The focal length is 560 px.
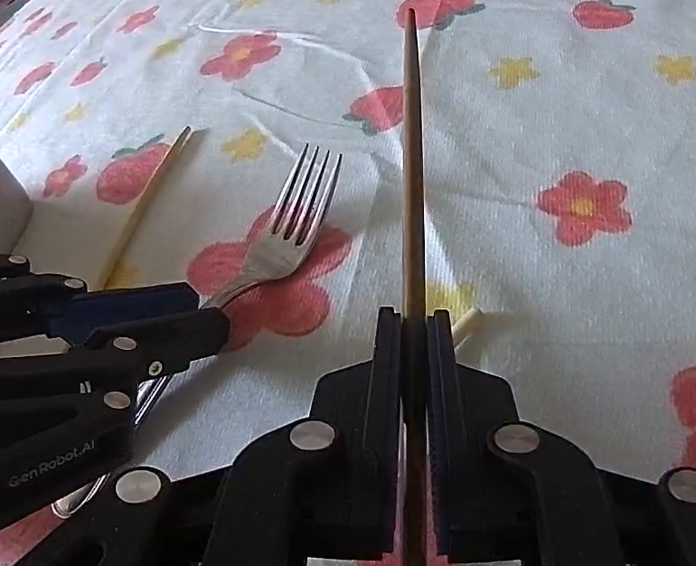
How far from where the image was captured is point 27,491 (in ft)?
0.323

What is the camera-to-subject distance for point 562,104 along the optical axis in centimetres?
22.1

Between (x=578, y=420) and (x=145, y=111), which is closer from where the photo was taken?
(x=578, y=420)

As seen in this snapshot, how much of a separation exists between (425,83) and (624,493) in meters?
0.225

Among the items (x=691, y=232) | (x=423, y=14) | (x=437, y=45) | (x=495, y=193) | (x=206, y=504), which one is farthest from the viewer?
(x=423, y=14)

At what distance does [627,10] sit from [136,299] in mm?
280

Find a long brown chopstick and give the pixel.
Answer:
(412, 142)

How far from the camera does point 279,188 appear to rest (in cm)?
24.1

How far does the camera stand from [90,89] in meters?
0.375

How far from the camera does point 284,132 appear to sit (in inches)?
10.46

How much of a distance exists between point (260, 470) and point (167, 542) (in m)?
0.018

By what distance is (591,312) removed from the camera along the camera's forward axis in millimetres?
164

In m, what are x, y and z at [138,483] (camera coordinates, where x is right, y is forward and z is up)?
(-0.031, 0.074, -0.030)

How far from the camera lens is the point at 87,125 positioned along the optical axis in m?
0.339

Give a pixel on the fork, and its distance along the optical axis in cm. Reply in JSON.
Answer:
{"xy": [290, 223], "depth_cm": 22.2}

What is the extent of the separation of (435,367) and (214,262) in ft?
0.476

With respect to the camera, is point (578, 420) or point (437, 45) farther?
point (437, 45)

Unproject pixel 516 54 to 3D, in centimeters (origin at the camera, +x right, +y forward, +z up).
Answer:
(8.3, 25.1, 11.2)

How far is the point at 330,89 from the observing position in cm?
27.6
